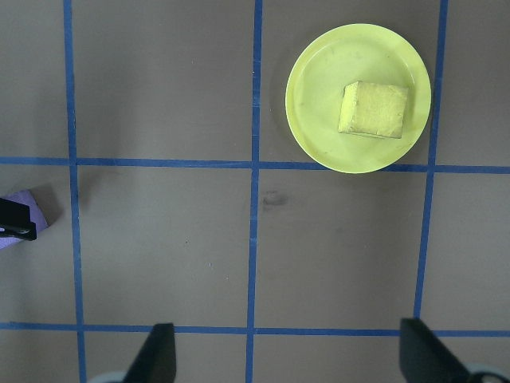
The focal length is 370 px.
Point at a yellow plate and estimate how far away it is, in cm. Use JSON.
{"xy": [355, 52], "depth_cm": 47.2}
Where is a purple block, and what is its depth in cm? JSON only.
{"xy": [24, 197], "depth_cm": 48.3}
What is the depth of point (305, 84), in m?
0.478
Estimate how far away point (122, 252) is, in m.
0.513
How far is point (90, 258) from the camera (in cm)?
51.4
